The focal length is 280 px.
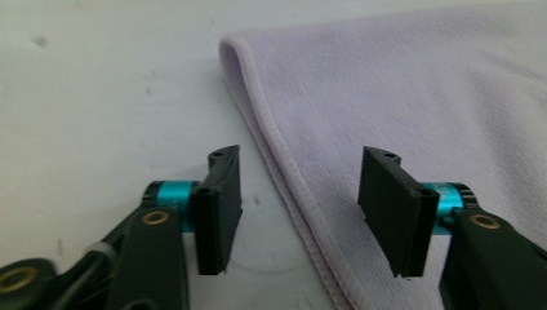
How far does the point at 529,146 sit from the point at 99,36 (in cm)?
22.0

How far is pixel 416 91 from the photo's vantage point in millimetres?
151

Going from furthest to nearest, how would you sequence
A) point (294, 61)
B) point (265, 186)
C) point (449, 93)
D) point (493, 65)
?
point (493, 65)
point (449, 93)
point (294, 61)
point (265, 186)

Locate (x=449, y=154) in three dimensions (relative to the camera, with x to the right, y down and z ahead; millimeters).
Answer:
(79, 0, 126)

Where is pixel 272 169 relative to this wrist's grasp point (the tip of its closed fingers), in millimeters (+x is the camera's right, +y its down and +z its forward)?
(-10, -1, 0)

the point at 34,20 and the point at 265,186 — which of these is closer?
the point at 265,186

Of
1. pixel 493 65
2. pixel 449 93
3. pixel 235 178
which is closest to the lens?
pixel 235 178

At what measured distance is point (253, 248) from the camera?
3.93 inches

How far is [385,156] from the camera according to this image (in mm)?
90

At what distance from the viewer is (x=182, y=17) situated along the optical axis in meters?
0.161

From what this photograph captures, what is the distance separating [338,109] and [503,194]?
3.10 inches

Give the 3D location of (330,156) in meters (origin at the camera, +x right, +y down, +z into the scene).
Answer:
(0.022, 0.001, 0.107)

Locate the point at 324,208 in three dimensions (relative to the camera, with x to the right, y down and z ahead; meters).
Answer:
(0.019, 0.020, 0.104)

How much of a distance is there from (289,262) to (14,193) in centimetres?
9.8

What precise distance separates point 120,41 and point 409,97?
15.2 centimetres

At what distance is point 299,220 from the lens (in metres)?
0.108

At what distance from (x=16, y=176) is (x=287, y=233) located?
9.8cm

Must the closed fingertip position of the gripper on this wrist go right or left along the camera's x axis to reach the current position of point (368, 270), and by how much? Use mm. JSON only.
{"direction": "right", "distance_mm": 24}

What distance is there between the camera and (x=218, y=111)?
0.425 feet

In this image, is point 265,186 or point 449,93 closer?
point 265,186

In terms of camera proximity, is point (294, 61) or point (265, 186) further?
point (294, 61)

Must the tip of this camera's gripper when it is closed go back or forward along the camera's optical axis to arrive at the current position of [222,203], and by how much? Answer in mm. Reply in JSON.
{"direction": "back", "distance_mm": 43}

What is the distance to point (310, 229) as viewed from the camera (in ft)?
0.350

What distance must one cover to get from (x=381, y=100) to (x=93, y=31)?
15.0 cm

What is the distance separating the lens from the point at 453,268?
0.065 meters

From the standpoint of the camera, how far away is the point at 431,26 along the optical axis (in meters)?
0.178

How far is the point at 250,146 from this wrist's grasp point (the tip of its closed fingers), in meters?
0.023
